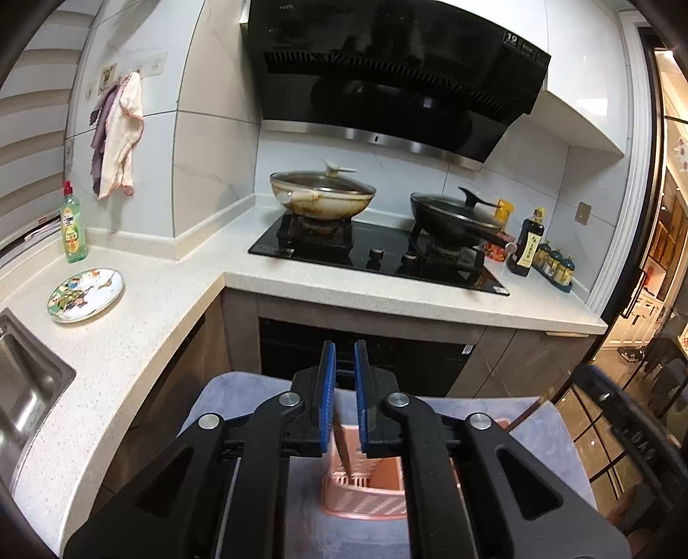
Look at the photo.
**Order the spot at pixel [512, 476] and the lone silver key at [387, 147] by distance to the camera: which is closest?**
no lone silver key visible

**The spot at pixel [433, 333] — depth? I need it in inches. Round it.**
about 25 in

**How far from the camera would you say the spot at pixel [489, 115] is? I need it in inches. Round it.**
about 27 in

**From where this photo was taken, how far away is the pink slotted utensil basket? I need it in inches. Round it.**
about 8 in

**Point to a pale wok.**
[323, 198]

**Does the black hob at [379, 254] lie farther from the camera than the spot at pixel [517, 180]? Yes or no?**
no

**Locate a black wok with one point.**
[456, 215]

